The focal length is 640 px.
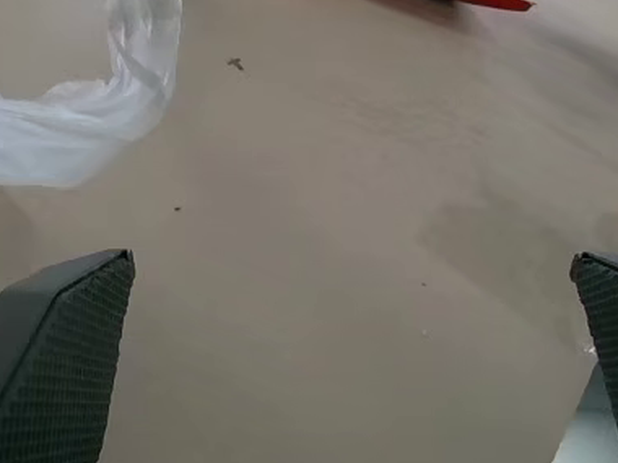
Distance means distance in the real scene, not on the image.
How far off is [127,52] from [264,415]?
8.7 centimetres

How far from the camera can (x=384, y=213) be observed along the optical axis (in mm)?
218

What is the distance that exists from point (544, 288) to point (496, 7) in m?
0.201

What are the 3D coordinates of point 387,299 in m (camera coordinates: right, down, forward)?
(0.023, 0.020, 0.191)

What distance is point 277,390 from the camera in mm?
156

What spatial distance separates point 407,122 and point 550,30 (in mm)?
168

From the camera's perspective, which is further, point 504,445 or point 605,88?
point 605,88

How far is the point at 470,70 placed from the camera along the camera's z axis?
309 mm

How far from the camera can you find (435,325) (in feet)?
0.622

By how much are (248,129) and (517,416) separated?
127 millimetres

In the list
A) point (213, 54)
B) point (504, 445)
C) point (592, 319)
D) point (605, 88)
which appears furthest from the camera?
point (605, 88)

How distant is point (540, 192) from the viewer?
0.843ft

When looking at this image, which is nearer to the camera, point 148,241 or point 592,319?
point 592,319

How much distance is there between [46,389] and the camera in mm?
70

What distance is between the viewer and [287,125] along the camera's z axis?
23.4 centimetres

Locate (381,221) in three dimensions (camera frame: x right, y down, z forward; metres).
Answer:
(0.024, -0.003, 0.215)

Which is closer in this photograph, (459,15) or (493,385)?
(493,385)

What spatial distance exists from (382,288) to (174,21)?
9.8 cm

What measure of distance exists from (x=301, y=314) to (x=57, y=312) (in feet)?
0.345

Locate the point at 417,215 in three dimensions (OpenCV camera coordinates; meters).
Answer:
(0.037, -0.006, 0.223)

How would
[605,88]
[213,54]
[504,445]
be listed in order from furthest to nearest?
[605,88] → [213,54] → [504,445]

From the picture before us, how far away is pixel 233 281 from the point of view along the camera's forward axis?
175mm

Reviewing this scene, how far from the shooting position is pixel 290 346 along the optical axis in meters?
0.167
